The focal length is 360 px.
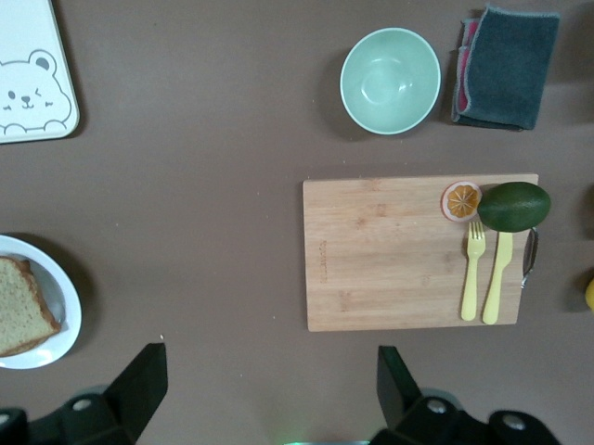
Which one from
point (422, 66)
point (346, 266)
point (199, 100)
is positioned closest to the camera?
point (422, 66)

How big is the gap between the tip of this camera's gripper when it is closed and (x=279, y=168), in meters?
0.37

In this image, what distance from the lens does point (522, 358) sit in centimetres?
59.0

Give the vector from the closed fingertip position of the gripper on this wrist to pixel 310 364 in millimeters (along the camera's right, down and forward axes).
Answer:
(30, 175, 434)

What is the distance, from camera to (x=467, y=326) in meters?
0.57

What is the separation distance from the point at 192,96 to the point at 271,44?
0.12 metres

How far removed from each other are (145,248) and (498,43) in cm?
56.0

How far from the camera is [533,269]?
0.55 metres

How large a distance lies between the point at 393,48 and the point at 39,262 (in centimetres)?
57.6

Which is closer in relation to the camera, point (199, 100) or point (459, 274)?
point (199, 100)

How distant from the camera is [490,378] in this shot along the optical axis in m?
0.60

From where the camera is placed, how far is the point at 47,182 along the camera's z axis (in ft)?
1.69

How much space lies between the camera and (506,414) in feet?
0.33

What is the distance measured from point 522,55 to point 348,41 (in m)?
0.22

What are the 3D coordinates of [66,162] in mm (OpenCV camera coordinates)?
(-332, -88, 508)

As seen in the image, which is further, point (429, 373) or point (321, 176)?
point (429, 373)

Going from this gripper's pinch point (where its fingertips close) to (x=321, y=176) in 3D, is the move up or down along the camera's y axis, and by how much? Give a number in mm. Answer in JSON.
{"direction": "up", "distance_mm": 127}

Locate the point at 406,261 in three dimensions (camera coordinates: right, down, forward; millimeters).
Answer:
(160, 56, 532)

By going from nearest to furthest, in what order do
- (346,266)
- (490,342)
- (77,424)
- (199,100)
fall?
1. (77,424)
2. (199,100)
3. (346,266)
4. (490,342)

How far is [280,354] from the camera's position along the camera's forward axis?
0.59 meters

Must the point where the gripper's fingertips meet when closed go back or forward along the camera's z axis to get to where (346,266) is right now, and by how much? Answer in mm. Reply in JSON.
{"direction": "forward", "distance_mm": 370}

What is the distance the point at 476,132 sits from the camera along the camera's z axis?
0.49 m

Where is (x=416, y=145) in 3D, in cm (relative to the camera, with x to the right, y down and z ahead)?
(16.3, -11.0, 49.8)

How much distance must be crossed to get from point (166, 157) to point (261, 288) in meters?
0.24

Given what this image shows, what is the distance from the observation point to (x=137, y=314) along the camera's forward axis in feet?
1.89

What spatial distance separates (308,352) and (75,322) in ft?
1.20
